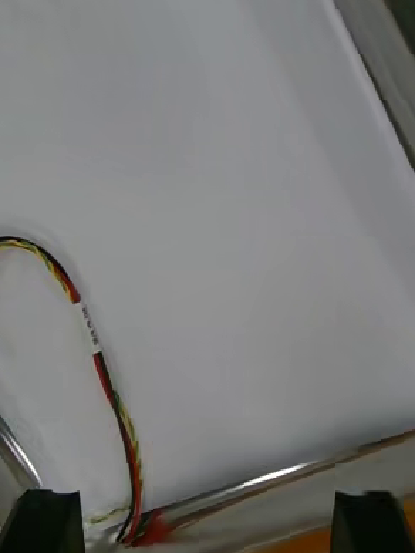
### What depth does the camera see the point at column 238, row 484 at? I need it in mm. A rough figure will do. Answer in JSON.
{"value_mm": 258}

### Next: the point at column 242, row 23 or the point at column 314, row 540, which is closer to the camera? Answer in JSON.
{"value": "point at column 242, row 23"}

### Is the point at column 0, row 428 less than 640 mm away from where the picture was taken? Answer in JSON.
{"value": true}

